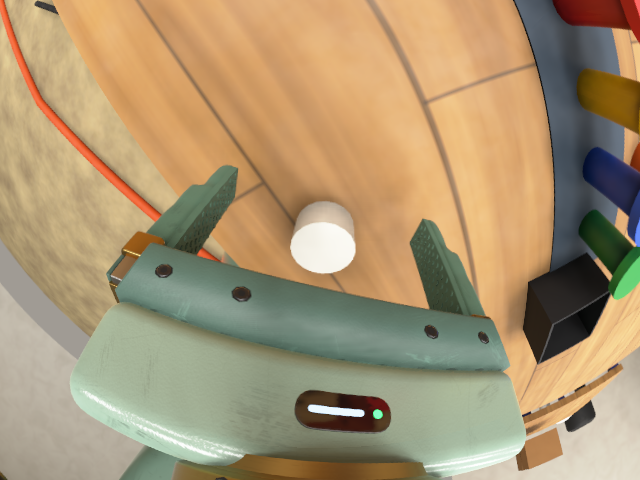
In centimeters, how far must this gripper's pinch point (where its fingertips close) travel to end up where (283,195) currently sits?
4.9

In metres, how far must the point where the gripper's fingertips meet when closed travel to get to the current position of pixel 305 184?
0.04

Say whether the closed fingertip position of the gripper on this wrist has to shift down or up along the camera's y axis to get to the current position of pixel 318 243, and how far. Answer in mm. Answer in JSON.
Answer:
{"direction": "down", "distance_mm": 22}

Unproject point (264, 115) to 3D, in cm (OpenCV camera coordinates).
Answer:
(-3.5, -7.9, 15.3)

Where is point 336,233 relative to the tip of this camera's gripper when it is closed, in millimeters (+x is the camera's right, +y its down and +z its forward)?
(5, 15, 18)

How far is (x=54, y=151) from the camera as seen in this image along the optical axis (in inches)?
36.21

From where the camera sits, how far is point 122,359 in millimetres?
37

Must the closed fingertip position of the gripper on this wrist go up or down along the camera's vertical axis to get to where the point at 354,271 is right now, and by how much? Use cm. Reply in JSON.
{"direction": "down", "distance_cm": 4.7}

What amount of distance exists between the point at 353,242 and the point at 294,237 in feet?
0.13

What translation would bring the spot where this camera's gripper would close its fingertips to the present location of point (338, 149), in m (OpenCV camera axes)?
(0.006, -0.039, 0.013)

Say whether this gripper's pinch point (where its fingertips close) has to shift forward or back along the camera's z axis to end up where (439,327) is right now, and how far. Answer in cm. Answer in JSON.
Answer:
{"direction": "back", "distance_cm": 8.5}

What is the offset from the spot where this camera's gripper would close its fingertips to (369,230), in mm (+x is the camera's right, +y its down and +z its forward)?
(32, 12, 49)

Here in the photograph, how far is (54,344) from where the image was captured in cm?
304.0

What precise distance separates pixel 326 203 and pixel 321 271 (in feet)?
0.16

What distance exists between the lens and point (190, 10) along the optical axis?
0.11 meters

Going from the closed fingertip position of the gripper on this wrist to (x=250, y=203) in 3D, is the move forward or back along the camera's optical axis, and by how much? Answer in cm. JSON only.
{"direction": "forward", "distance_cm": 4.1}

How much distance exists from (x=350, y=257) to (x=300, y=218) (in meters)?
0.04

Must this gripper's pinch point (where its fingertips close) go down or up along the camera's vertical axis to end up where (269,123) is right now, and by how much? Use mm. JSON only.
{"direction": "up", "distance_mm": 55}

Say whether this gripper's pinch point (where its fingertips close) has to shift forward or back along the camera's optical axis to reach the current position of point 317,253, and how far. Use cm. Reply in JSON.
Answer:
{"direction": "forward", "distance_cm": 2.9}

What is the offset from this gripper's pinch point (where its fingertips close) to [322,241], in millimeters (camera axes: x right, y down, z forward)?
(-4, 20, 23)
